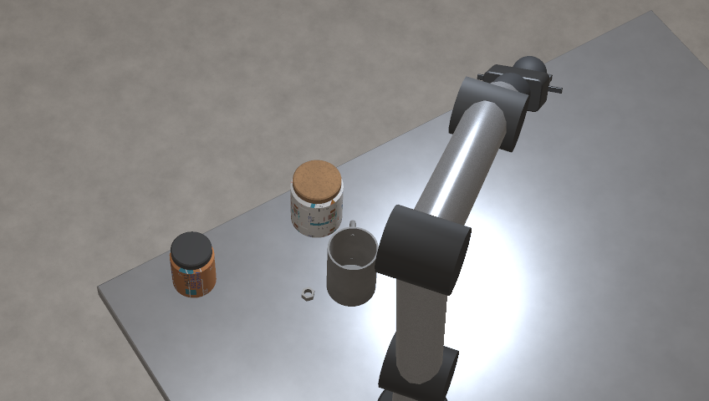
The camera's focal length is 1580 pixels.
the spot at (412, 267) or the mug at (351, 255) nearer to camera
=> spot at (412, 267)
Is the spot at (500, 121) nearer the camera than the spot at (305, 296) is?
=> Yes
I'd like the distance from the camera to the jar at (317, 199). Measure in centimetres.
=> 251
